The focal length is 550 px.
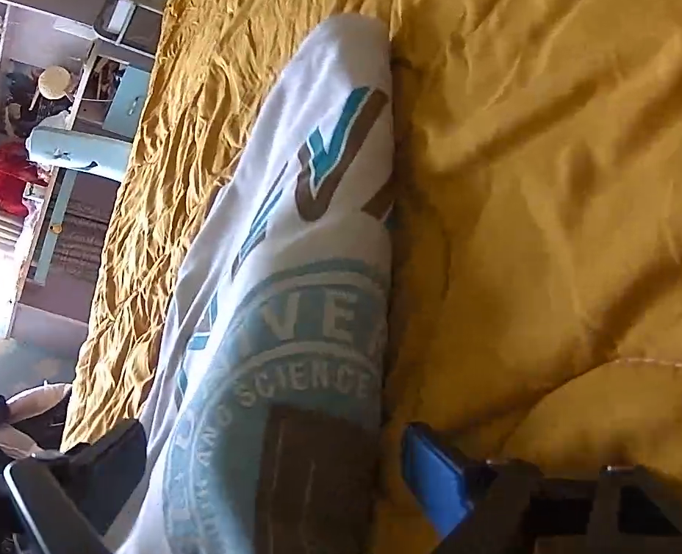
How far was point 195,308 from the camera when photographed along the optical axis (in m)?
0.38

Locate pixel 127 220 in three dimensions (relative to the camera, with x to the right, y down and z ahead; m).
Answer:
(-0.372, -0.103, 0.913)

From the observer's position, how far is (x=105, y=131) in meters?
2.15

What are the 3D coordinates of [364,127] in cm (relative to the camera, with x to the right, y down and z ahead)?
(1.2, -7.0, 25.3)

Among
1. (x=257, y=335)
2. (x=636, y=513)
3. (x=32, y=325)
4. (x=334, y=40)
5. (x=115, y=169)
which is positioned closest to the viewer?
(x=636, y=513)

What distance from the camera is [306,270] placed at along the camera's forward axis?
0.22m

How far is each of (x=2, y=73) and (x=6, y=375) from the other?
1.47 metres

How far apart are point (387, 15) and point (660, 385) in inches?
11.57

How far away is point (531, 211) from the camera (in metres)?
0.17

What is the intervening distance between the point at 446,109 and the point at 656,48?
113mm

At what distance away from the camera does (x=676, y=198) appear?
0.366ft

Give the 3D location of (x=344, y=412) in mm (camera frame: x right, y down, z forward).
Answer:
(2, 47, 187)

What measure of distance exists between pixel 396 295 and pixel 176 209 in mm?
474

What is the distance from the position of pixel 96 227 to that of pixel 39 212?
56.9 centimetres

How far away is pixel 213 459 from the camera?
180mm

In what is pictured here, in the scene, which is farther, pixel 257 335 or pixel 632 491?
pixel 257 335

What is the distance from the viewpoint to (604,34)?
14.9 cm

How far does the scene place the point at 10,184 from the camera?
7.735 feet

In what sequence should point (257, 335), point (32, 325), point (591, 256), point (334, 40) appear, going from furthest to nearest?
1. point (32, 325)
2. point (334, 40)
3. point (257, 335)
4. point (591, 256)

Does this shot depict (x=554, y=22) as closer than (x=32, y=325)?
Yes

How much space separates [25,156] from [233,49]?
2293mm

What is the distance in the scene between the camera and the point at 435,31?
0.26 meters

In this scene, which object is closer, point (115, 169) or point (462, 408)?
point (462, 408)
